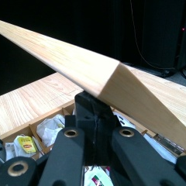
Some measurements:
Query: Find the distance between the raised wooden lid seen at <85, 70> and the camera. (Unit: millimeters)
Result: 63
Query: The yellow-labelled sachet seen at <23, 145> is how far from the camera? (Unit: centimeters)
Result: 26.2
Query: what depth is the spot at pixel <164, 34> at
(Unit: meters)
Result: 1.570
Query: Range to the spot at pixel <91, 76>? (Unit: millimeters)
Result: 60
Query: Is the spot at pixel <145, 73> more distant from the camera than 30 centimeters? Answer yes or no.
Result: yes
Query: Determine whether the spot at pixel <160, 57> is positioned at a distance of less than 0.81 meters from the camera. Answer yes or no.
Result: no
